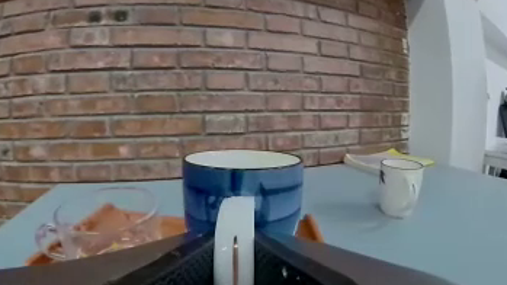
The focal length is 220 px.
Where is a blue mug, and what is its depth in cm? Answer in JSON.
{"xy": [241, 186], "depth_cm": 11.3}
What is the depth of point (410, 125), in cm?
75.8
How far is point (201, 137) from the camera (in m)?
0.577
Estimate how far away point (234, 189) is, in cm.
11.3
